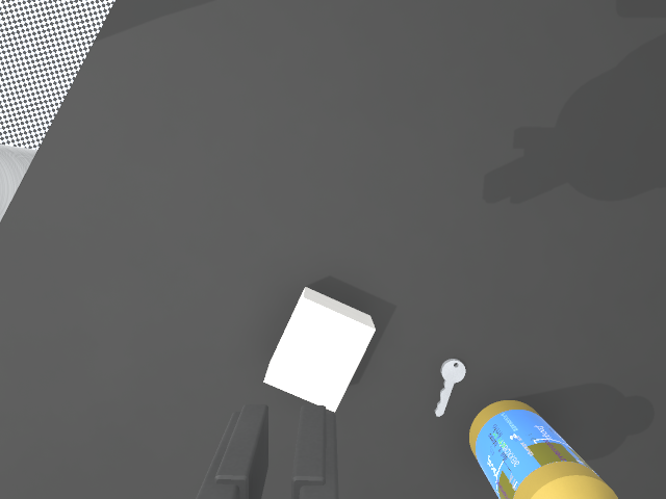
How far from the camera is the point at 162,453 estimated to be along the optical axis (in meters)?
0.338

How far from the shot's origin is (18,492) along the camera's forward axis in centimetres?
33.9

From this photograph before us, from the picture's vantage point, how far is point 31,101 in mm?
989

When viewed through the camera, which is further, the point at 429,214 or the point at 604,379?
the point at 604,379

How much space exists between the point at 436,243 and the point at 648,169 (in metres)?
0.170

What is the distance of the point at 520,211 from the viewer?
318mm

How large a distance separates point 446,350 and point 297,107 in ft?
0.726

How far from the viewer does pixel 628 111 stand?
30.9 cm

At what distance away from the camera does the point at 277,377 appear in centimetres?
29.4

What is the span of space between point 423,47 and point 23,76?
1.082m

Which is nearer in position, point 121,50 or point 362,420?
point 121,50

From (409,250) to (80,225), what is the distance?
250 mm

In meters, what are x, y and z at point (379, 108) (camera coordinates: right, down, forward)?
(0.034, -0.104, 0.305)

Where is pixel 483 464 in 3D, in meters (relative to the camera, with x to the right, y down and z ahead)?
(0.113, 0.162, 0.312)

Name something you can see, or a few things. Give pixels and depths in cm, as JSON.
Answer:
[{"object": "box", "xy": [319, 349], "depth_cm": 29.2}, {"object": "bottle", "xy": [530, 456], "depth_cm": 27.1}, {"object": "key", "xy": [450, 379], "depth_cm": 33.1}]

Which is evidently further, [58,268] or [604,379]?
[604,379]

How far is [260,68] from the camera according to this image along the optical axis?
0.299 metres

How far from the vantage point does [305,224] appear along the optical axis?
1.034ft
